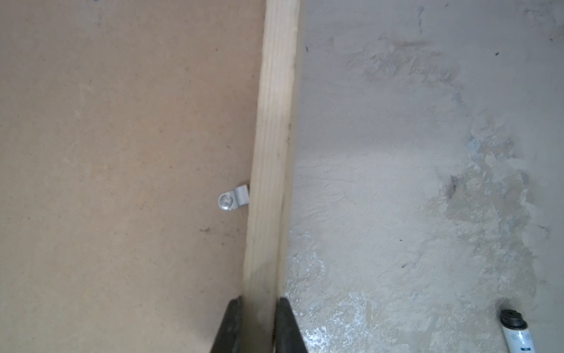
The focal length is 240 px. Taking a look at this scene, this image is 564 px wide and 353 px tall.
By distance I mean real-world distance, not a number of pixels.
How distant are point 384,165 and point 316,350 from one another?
0.563ft

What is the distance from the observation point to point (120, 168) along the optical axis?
12.3 cm

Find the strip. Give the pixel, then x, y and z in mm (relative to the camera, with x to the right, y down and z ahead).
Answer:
(274, 137), at (-3, -14, 93)

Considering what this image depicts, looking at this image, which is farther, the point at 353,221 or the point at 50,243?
the point at 353,221

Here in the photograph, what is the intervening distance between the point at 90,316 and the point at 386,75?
289 millimetres

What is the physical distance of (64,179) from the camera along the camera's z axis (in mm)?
129

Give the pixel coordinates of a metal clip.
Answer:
(234, 199)

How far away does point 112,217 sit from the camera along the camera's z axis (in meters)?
0.121

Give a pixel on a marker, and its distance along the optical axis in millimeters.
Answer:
[522,350], 224 millimeters

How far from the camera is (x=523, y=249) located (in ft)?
0.807

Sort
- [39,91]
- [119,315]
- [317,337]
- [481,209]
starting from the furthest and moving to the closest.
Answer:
1. [481,209]
2. [317,337]
3. [39,91]
4. [119,315]

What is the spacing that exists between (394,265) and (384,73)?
0.558ft

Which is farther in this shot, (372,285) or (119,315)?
(372,285)

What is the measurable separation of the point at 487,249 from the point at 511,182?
0.063 meters

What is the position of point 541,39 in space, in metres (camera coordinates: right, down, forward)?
(0.248, -0.123, 0.262)

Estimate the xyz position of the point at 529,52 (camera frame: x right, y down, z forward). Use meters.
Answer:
(0.236, -0.112, 0.260)

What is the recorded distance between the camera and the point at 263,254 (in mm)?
90

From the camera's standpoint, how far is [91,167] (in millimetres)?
126

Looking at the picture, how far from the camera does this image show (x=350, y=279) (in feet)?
0.747

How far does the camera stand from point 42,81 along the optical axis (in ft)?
0.461
